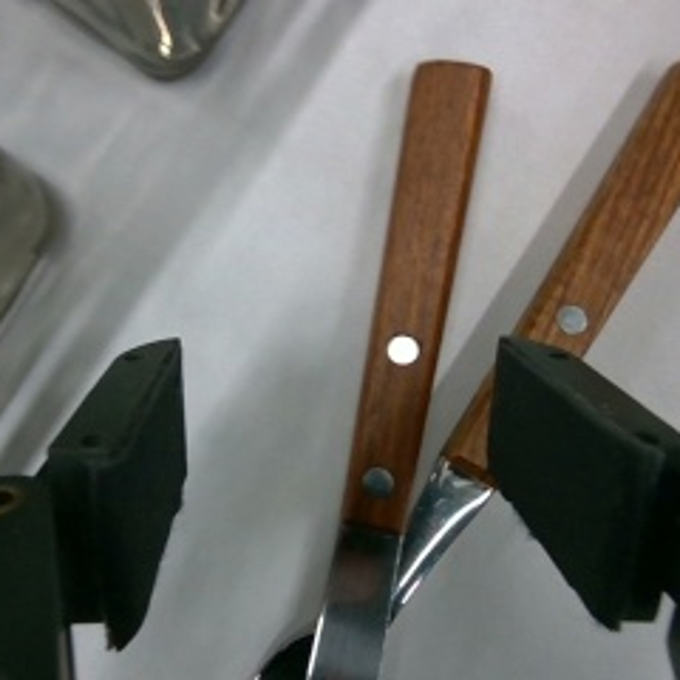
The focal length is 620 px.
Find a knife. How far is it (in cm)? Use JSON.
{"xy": [449, 89], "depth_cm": 12.8}
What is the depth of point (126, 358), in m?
0.093
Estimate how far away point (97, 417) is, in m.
0.076
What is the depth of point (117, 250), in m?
0.139
